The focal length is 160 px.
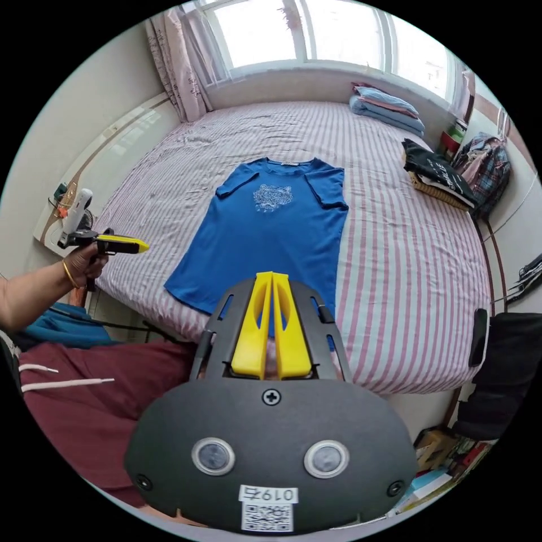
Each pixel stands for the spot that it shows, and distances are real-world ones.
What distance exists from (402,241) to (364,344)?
0.310 metres

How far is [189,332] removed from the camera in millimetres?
386

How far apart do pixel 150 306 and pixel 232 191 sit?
0.497m

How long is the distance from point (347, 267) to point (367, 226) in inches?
5.76

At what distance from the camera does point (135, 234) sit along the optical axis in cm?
57.0

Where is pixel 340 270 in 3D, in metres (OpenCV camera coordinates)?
(0.167, -0.009, 0.369)

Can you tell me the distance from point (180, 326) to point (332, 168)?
0.743 meters

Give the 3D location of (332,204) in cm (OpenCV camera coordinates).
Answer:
(17.6, -21.0, 42.5)

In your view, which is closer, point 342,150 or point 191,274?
point 191,274

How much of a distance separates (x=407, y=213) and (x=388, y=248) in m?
0.181

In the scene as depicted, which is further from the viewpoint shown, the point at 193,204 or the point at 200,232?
the point at 193,204

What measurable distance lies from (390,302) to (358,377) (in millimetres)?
190

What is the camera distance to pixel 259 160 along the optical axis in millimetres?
568

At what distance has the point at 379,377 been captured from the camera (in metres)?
0.259

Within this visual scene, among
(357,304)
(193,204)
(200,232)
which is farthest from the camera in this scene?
(193,204)

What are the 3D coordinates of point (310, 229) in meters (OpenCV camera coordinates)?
(0.101, -0.123, 0.413)

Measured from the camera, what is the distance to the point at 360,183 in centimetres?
45.5

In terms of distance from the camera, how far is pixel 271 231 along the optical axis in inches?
16.83

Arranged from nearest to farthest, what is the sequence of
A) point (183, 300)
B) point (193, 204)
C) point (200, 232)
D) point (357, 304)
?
1. point (357, 304)
2. point (183, 300)
3. point (200, 232)
4. point (193, 204)

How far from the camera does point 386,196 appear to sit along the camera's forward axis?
417 mm

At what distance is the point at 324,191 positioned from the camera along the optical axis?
1.494 ft

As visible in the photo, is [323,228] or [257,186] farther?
[257,186]

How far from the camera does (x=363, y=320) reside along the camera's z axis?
0.312 m
